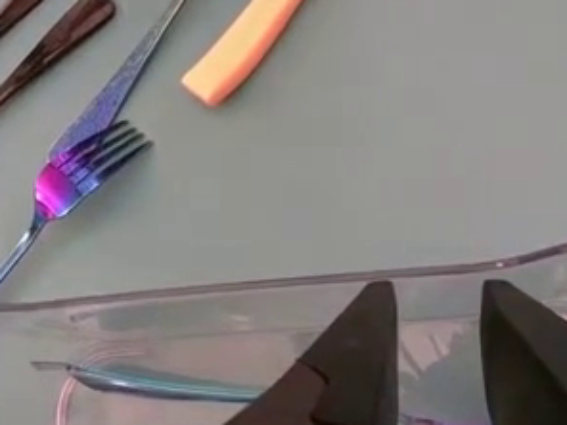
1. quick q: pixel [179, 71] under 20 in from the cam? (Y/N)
Y
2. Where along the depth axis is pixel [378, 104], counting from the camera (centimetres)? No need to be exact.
Roughly 26 cm
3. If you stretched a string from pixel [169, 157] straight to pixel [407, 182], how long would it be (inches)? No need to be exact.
Roughly 4 in
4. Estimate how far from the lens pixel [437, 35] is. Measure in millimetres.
Roughly 258 mm
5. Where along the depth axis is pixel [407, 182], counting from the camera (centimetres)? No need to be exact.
Roughly 25 cm
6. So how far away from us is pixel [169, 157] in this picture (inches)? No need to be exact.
Roughly 11 in
